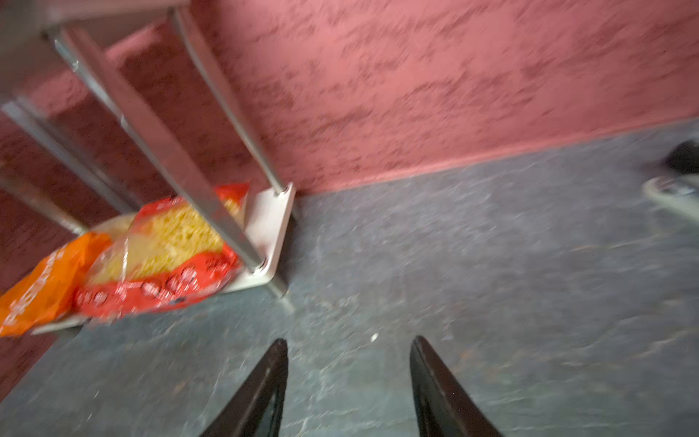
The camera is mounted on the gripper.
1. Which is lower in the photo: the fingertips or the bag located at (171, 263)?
the fingertips
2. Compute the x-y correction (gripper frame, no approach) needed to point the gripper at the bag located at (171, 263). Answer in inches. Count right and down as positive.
(-8.7, 4.3)
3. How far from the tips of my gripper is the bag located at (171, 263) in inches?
12.3
